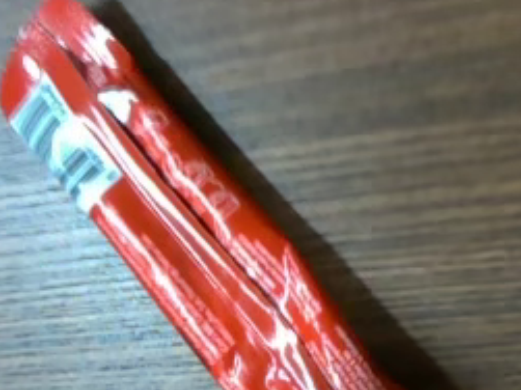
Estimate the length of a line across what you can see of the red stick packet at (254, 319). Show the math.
Actual size ≈ 2.9 cm
Edge pixels: (206, 364), (306, 271)
Size in pixels = sqrt((306 - 206)^2 + (364 - 271)^2) = 137 px
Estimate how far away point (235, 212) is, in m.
0.14
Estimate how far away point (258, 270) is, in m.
0.14
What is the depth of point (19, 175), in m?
0.16
